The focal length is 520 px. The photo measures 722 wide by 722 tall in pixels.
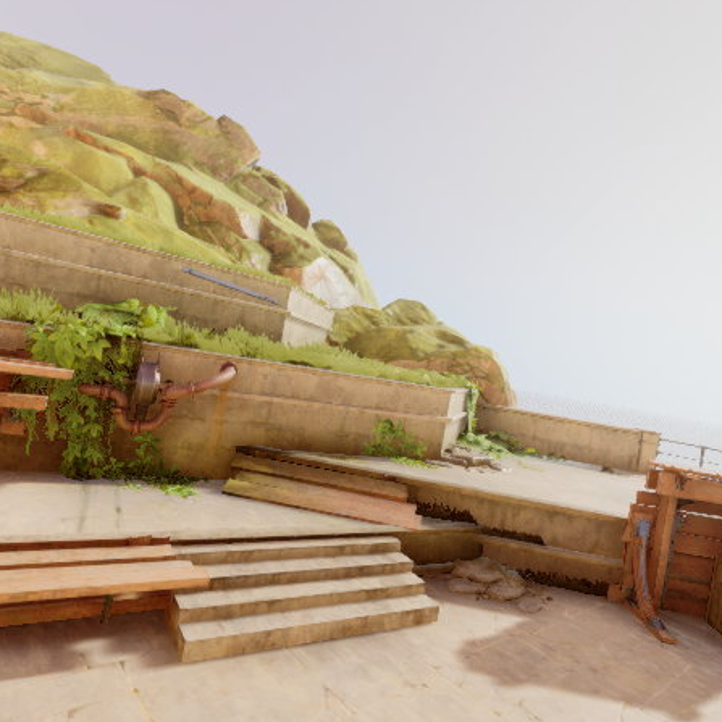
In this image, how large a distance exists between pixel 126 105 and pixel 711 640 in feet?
72.3

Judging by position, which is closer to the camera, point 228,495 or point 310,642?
point 310,642

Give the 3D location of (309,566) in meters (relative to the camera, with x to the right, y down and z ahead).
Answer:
(-0.60, 2.37, 6.01)

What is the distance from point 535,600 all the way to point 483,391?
7238 mm

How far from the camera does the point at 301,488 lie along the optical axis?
7721mm

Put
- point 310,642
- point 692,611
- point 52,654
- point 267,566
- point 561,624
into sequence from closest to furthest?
1. point 52,654
2. point 310,642
3. point 267,566
4. point 561,624
5. point 692,611

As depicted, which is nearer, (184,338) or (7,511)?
(7,511)

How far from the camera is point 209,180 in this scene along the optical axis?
734 inches

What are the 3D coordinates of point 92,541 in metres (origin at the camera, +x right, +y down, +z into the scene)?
(-2.64, 1.78, 5.11)

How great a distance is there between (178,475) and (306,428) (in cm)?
213

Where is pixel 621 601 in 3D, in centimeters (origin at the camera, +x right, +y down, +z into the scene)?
(387, 358, 777)

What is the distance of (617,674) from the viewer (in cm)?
574

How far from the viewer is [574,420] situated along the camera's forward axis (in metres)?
13.6

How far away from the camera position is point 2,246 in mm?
7737

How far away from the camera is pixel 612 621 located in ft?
23.3

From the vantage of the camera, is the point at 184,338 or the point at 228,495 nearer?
the point at 228,495

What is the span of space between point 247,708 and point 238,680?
348 millimetres

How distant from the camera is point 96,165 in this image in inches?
593

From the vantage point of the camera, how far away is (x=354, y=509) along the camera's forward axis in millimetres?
7428

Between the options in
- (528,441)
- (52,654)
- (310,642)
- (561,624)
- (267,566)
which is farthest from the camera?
(528,441)

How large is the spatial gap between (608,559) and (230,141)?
63.6 feet

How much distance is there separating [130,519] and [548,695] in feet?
15.6

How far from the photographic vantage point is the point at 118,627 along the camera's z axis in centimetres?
499
